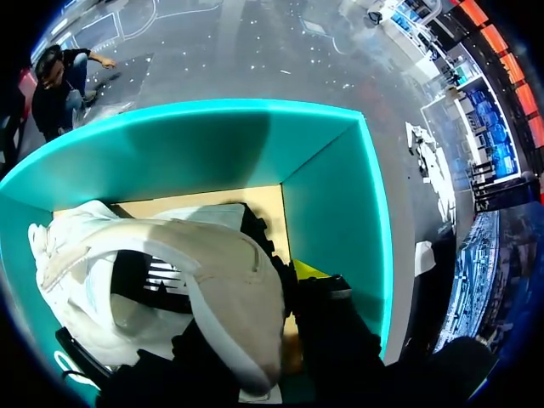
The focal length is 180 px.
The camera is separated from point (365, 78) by 153 centimeters.
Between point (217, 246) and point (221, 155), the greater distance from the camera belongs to point (221, 155).
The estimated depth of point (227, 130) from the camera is 8 centimeters.
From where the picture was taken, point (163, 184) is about 13 centimeters away.
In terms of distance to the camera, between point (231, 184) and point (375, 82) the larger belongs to point (375, 82).
